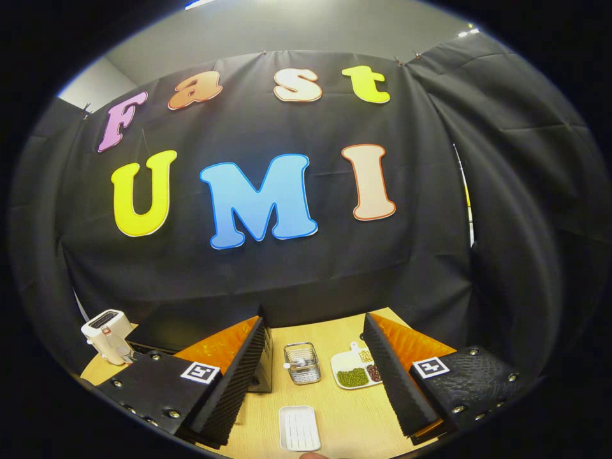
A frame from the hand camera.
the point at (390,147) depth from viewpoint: 67.1 cm
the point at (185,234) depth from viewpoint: 59.1 cm
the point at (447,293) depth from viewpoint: 64.7 cm
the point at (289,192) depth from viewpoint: 63.9 cm
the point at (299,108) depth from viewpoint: 62.3 cm
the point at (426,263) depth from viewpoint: 68.3 cm
